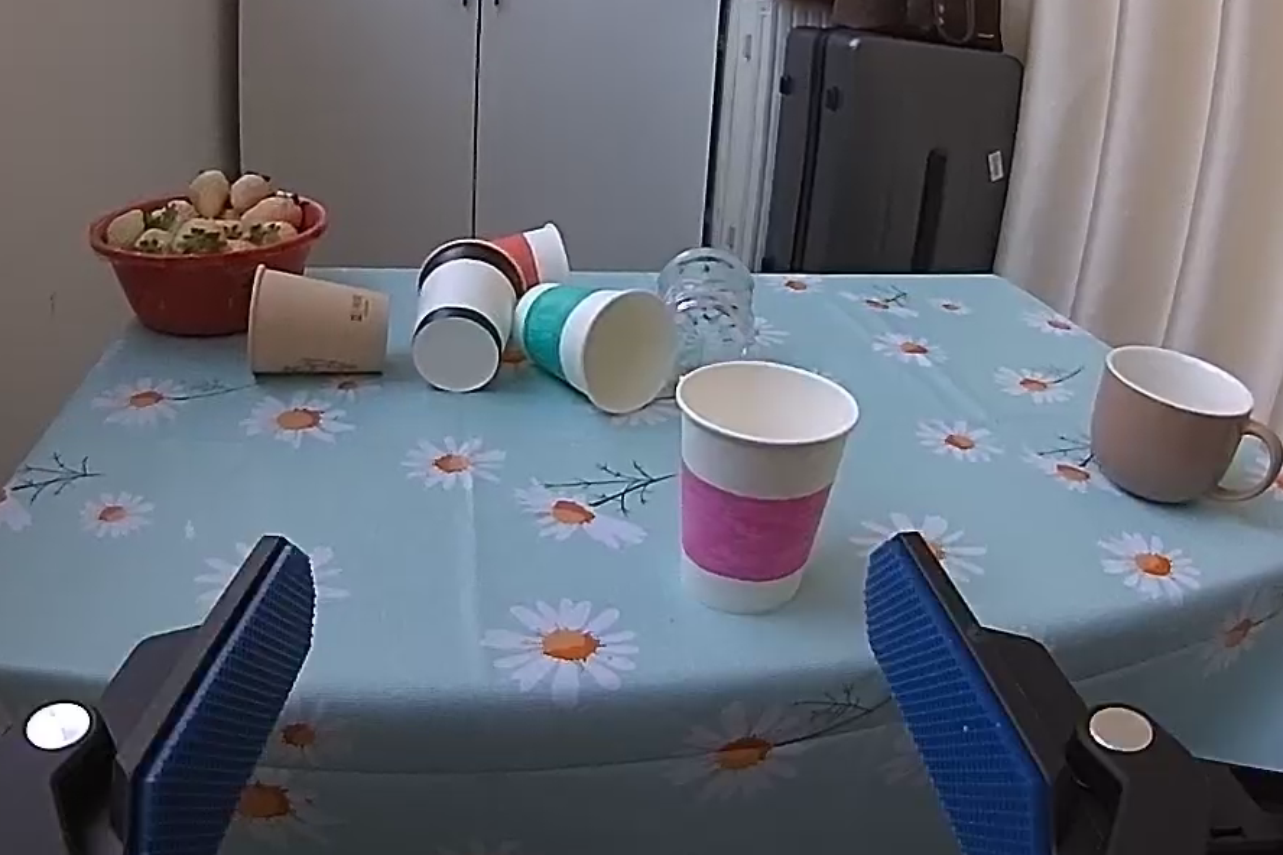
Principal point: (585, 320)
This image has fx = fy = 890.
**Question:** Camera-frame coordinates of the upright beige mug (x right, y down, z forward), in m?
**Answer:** (0.319, 0.058, 0.419)

